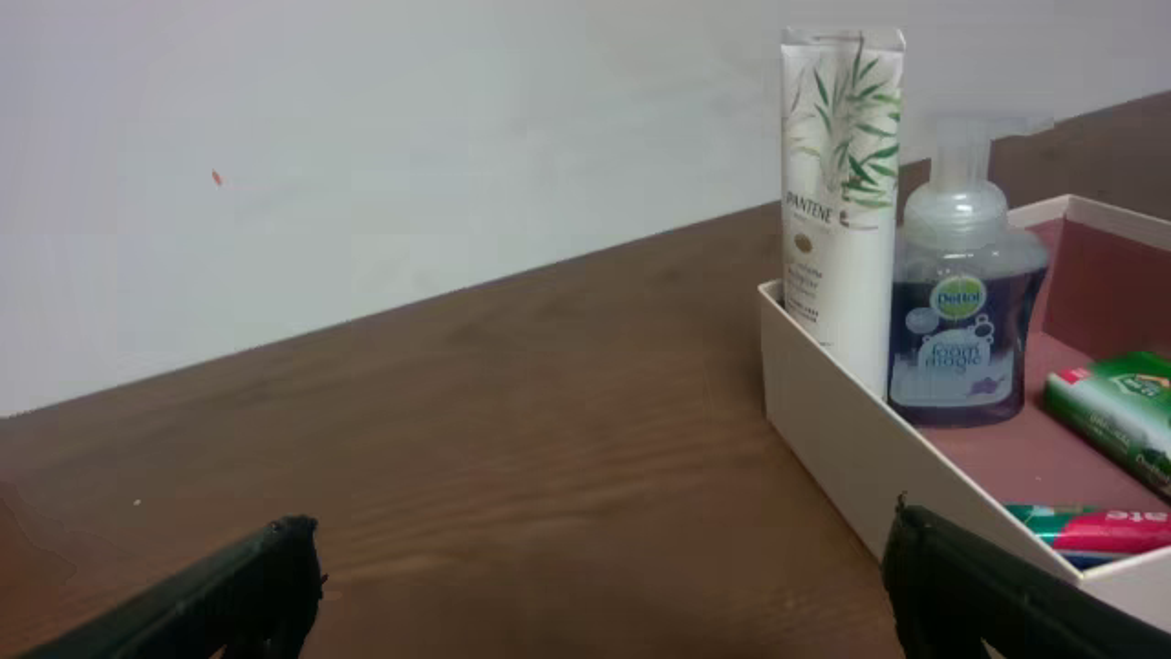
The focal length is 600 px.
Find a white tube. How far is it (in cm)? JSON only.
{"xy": [838, 63], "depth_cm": 22.6}
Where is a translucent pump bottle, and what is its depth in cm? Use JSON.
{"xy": [970, 262], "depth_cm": 27.0}
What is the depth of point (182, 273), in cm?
54.7
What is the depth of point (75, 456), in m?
0.484
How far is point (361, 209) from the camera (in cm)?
55.5
